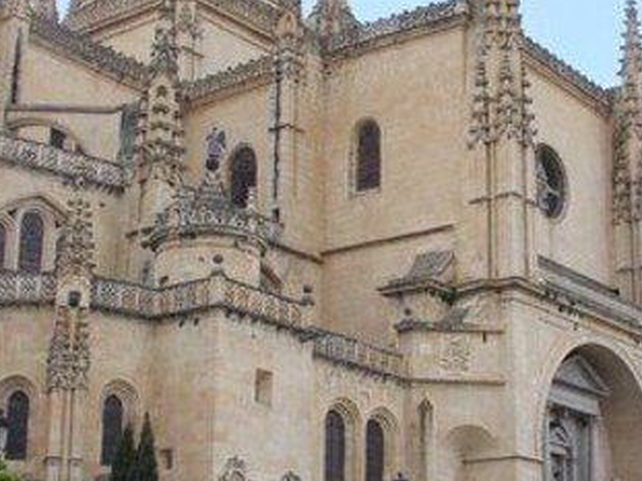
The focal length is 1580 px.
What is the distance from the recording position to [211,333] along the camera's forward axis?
36.5 m

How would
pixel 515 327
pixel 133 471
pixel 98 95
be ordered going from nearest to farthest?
pixel 133 471 < pixel 515 327 < pixel 98 95

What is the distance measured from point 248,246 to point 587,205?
15.5 metres

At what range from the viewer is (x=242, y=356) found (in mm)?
36838

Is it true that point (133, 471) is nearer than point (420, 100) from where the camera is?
Yes

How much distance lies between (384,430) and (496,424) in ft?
10.3

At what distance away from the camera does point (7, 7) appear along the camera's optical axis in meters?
49.0

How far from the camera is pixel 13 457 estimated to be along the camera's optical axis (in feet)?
117

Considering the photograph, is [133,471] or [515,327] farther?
[515,327]

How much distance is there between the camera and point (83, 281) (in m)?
36.2

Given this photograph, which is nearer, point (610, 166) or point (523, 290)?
point (523, 290)

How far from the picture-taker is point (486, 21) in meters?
45.7

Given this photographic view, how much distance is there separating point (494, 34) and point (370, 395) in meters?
11.4

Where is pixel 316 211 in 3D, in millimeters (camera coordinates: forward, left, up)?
(48341, 117, 882)

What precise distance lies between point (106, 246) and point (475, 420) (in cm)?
1102

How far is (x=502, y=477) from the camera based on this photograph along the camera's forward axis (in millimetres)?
41914

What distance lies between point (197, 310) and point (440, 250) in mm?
10083

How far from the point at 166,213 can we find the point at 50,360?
5840 millimetres

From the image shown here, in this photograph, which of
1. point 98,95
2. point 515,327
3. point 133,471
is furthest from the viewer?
point 98,95

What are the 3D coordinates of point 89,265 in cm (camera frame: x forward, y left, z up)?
(3655, 530, -57)

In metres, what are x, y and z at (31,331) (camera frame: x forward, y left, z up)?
(36.46, 6.61, -2.09)

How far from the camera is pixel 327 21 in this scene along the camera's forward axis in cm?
5572

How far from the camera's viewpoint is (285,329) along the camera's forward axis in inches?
1506
